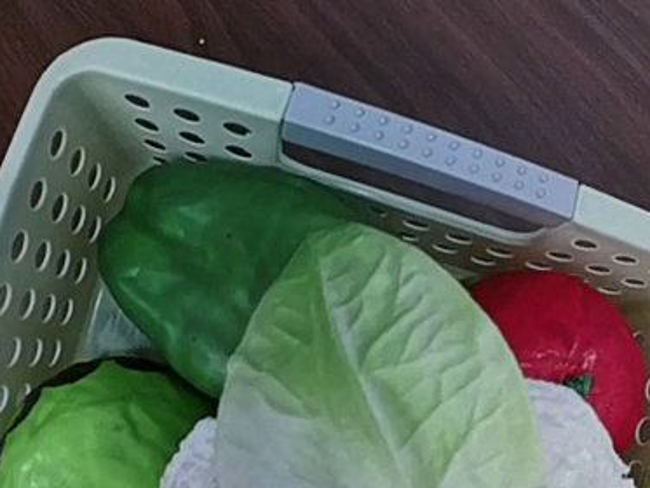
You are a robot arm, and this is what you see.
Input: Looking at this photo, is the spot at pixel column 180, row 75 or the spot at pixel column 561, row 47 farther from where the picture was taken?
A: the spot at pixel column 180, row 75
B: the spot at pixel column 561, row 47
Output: B
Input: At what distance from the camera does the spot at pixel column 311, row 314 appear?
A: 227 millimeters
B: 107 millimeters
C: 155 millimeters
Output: B
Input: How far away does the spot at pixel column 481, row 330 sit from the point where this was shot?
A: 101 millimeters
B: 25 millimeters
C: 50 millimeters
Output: A
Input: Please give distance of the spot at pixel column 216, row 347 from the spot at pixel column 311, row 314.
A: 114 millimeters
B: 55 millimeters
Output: B
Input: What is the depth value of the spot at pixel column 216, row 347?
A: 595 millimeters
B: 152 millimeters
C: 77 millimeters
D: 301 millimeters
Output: B
